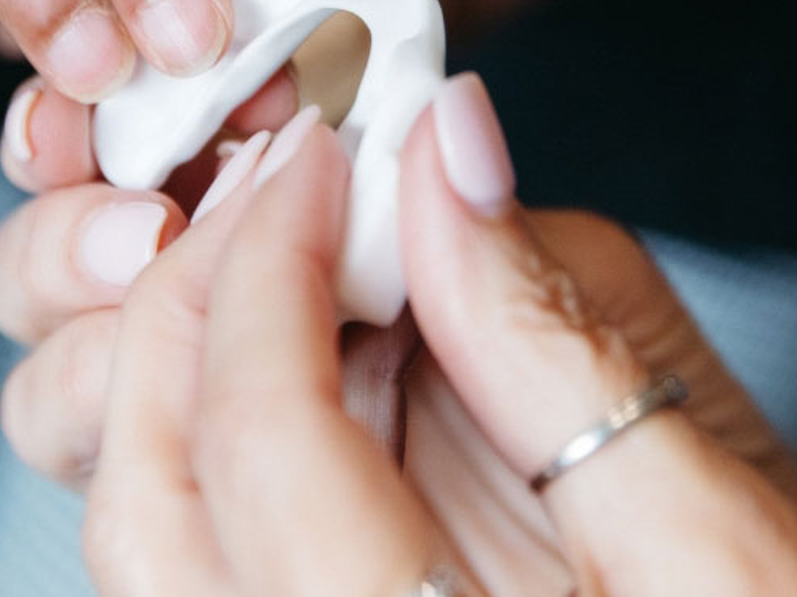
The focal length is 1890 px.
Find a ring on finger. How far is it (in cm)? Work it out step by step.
Position in the image: (613, 426)
Edge pixels: (528, 484), (680, 381)
Span in the image = √((680 − 528)² + (484 − 381)²) = 184 px
Real span ≈ 2.0 cm
Distance from the camera = focal length × real span ÷ span in the image = 1890 × 2.0 ÷ 184 = 20.5 cm
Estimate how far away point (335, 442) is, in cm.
19.5
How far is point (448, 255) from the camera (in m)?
0.213
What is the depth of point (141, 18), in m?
0.236
